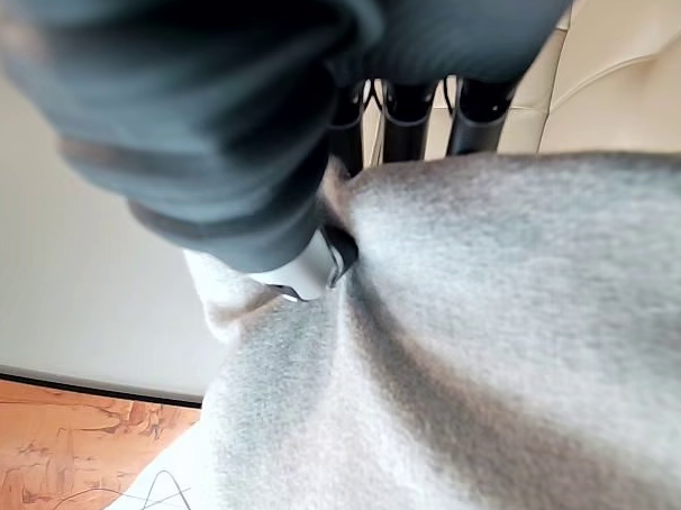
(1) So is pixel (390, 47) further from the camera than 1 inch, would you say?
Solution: Yes.
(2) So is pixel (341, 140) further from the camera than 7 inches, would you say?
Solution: No.
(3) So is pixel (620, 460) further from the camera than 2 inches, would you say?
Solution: Yes.
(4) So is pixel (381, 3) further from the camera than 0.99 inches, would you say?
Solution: Yes.
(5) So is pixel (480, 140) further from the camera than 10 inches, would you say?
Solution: No.
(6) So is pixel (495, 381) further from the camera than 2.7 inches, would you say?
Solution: Yes.
